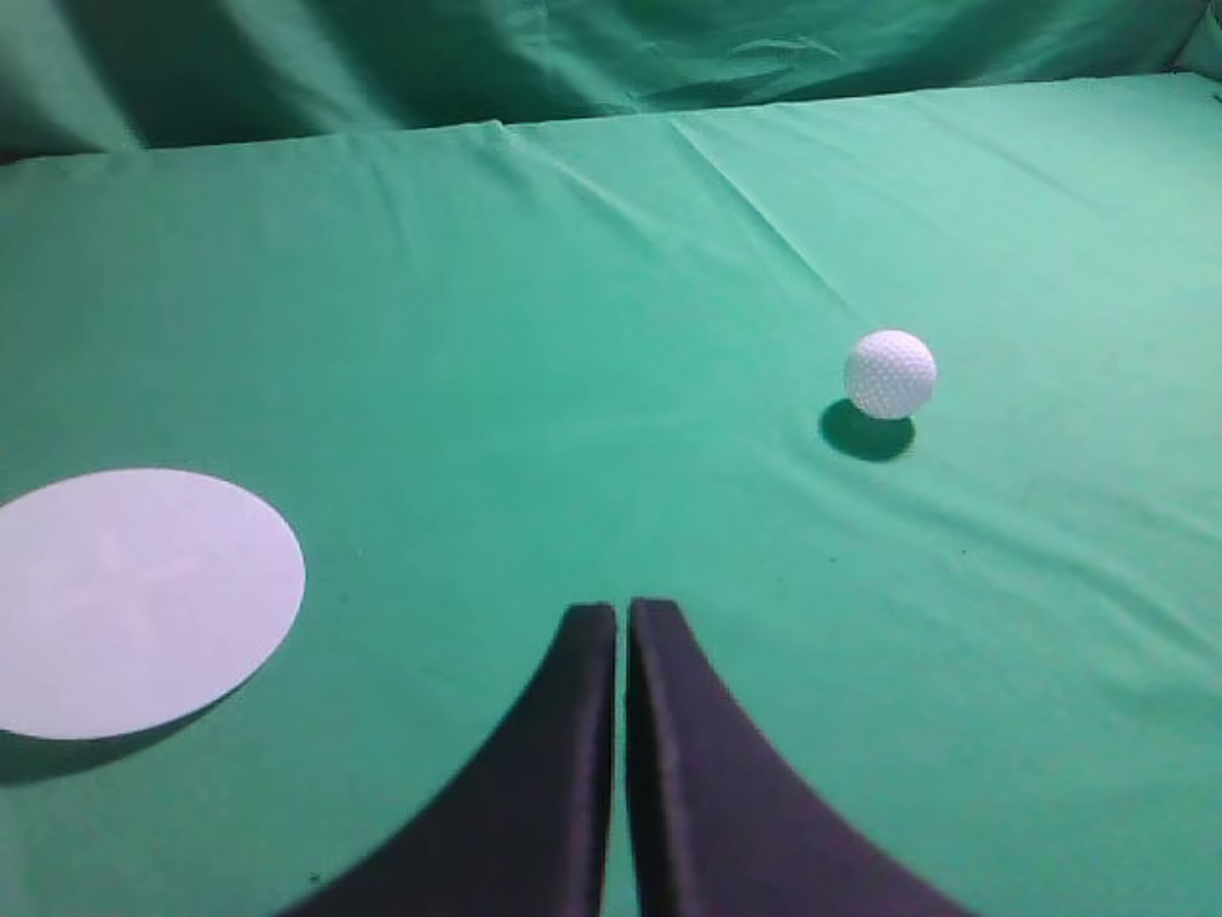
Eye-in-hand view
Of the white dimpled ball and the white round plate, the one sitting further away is the white dimpled ball.
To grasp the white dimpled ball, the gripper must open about 38 mm.
